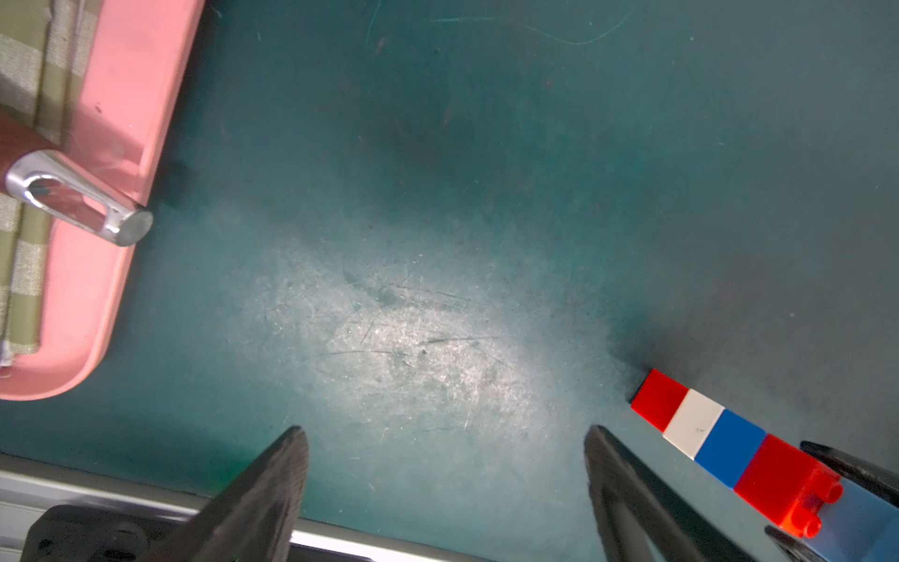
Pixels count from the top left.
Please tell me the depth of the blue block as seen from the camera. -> 0.163 m
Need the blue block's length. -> 0.032 m
